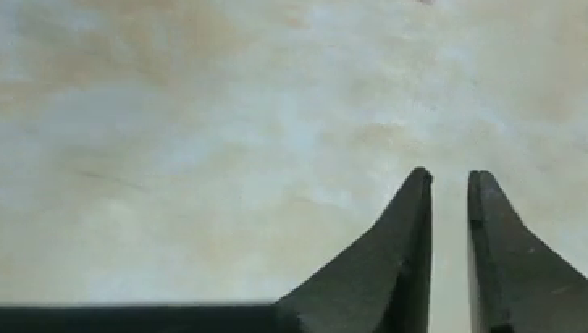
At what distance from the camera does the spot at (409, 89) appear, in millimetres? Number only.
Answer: 238
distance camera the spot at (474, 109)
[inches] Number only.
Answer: 9.7
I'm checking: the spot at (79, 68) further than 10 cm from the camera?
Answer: Yes.
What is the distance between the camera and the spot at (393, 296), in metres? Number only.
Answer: 0.083
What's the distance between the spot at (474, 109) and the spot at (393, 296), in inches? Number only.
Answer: 6.9
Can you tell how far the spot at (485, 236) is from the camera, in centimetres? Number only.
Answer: 10.2
